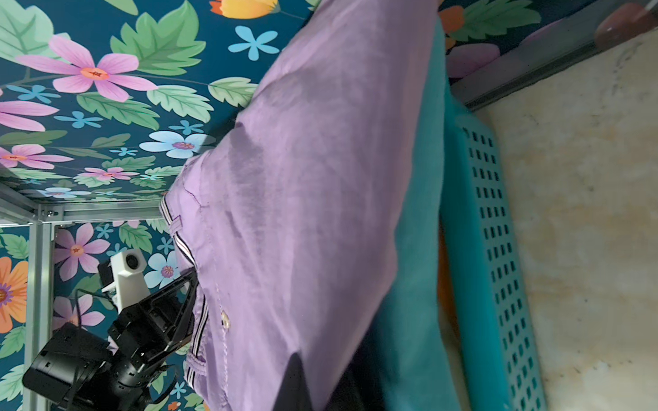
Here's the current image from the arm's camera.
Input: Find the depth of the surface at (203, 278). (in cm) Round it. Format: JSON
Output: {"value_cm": 28}
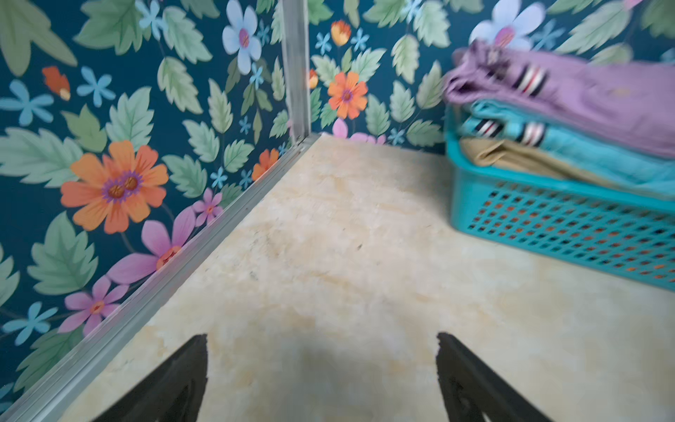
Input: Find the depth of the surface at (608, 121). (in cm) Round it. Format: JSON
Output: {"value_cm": 19}
